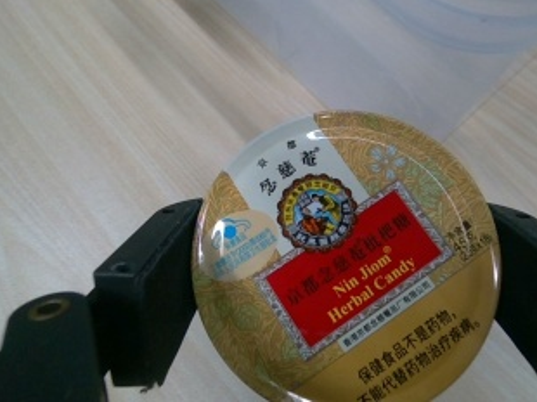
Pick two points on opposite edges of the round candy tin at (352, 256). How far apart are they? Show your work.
Actual size ≈ 5.8 cm
Endpoints: (194, 256), (498, 256)
Apparent size = 498 - 194 = 304 px
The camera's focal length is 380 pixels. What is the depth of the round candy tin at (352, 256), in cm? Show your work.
Depth = focal length · actual size / apparent size = 380 · 5.8 / 304 = 7.2 cm
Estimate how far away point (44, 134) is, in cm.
19.6
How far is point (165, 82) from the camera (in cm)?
20.6
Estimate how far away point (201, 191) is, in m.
0.188
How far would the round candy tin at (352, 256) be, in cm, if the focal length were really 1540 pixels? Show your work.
Depth = focal length · actual size / apparent size = 1540 · 5.8 / 304 = 29.4 cm
